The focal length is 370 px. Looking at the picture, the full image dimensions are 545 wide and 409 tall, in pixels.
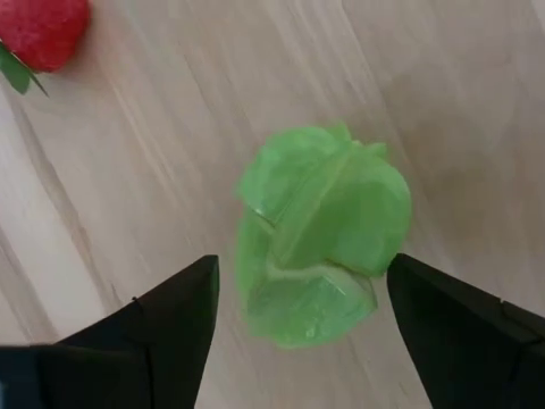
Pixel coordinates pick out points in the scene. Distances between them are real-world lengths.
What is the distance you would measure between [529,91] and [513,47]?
14 millimetres

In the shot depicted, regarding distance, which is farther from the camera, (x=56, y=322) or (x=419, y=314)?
(x=56, y=322)

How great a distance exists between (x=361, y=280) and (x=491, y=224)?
52mm

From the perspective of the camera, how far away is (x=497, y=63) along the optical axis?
11.2cm

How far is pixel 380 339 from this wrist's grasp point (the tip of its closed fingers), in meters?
0.054

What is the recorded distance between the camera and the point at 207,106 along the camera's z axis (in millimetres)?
140

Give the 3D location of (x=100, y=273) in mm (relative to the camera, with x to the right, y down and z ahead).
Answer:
(-80, 32, 169)

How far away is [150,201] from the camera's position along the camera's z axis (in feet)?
0.507

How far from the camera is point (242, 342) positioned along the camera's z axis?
0.155 meters

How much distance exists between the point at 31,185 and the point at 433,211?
0.175 m

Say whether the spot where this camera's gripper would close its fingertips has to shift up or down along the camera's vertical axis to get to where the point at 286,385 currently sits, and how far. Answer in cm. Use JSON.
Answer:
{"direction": "down", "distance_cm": 5.7}

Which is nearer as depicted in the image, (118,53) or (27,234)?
(118,53)

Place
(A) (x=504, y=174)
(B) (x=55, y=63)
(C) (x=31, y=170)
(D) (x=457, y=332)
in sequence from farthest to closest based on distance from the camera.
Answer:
(C) (x=31, y=170) > (B) (x=55, y=63) > (A) (x=504, y=174) > (D) (x=457, y=332)

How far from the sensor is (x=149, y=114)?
0.147 metres

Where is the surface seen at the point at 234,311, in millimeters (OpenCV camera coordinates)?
(-16, 45, 153)

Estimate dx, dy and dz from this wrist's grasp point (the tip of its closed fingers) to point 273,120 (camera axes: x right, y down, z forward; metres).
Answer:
(-0.009, -0.049, 0.025)

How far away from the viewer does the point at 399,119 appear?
0.402ft

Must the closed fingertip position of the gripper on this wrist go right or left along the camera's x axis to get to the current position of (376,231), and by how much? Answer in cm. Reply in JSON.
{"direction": "right", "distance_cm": 1.9}

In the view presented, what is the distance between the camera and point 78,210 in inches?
6.53

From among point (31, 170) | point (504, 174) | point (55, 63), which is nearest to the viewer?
point (504, 174)

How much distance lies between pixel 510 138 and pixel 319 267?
0.240 ft

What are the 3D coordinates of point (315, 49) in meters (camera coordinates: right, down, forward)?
(0.014, -0.053, 0.125)

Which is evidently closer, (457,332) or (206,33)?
(457,332)

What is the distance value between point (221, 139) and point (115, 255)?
7.5 cm

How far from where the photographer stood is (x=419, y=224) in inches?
5.01

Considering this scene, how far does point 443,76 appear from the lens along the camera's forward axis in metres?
0.117

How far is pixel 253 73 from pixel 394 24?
0.161 ft
